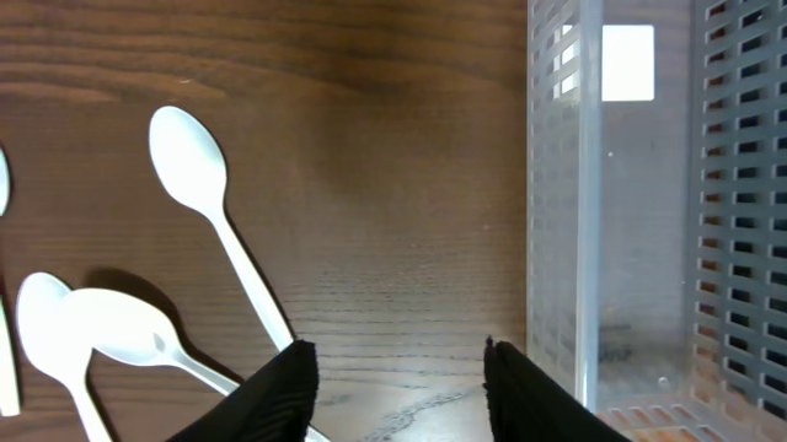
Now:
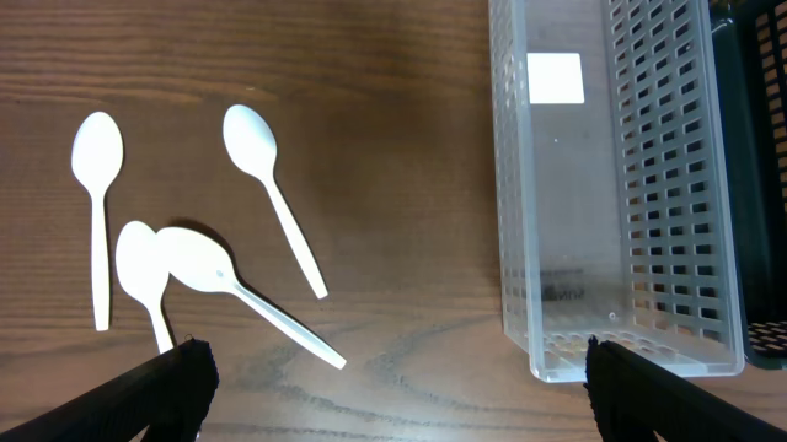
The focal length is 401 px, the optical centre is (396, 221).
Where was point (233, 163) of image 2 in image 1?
[166, 193]
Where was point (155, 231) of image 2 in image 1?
[69, 288]
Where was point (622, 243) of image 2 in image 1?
[686, 293]
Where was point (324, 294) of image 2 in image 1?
hidden
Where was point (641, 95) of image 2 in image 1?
[745, 98]
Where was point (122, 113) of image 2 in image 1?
[3, 119]
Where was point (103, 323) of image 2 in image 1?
[12, 406]
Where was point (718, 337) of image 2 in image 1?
out of view
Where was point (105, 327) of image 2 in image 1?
[15, 411]
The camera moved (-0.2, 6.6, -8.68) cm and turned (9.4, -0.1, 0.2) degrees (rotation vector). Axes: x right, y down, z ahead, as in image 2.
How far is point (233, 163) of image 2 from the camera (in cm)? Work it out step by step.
In image 1: (166, 193)
Lens distortion: small
Corrected for the turn = (166, 193) rotated by (-9.4, 0.1, -0.2) degrees = (166, 260)
Parallax in y = 260 - 163 = 97 px
Pixels from centre = 260 - 221 = 39 px
Depth = (focal length * move down - pixels from centre * move ahead) / parallax = (401 * 6.6 - 39 * (-8.68)) / 97 = (2646.6 - (-338.52)) / 97 = 2985.12 / 97 = 30.8 cm
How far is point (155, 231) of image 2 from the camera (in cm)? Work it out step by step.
In image 1: (69, 288)
Lens distortion: small
Corrected for the turn = (69, 288) rotated by (-9.4, 0.1, -0.2) degrees = (57, 359)
Parallax in y = 359 - 231 = 128 px
Pixels from centre = 359 - 221 = 138 px
Depth = (focal length * move down - pixels from centre * move ahead) / parallax = (401 * 6.6 - 138 * (-8.68)) / 128 = (2646.6 - (-1197.84)) / 128 = 3844.44 / 128 = 30.0 cm
